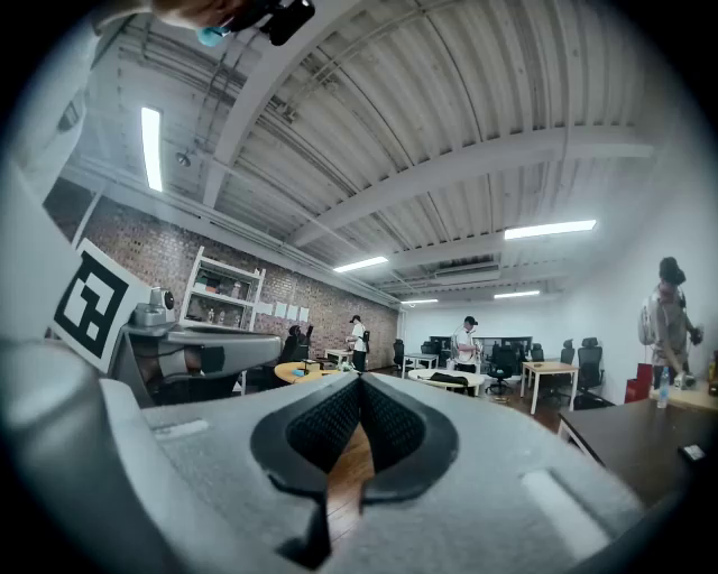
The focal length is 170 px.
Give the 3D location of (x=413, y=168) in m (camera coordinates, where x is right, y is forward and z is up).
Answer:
(0.585, 1.602, 1.354)

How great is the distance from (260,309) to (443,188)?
140.56 inches

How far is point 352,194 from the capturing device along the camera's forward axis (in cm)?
217.5

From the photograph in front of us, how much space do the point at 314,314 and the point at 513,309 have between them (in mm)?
6099

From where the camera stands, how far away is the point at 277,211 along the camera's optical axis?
8.492 feet

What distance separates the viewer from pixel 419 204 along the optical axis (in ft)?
7.205

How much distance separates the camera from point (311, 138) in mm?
1382

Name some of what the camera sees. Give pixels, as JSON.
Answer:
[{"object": "dark bag", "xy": [449, 379]}]

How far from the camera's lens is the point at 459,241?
9.170ft

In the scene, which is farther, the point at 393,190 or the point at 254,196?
the point at 254,196

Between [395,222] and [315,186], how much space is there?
1364 mm

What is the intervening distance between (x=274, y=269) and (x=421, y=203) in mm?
2937

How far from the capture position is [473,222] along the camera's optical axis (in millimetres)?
2317

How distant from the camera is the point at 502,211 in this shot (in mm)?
1931

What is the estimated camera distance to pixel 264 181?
76.08 inches

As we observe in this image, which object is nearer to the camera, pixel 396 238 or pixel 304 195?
pixel 304 195

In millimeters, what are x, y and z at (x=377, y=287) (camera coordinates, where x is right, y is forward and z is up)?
(540, 5397, 95)

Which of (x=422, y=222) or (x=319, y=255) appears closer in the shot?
(x=422, y=222)
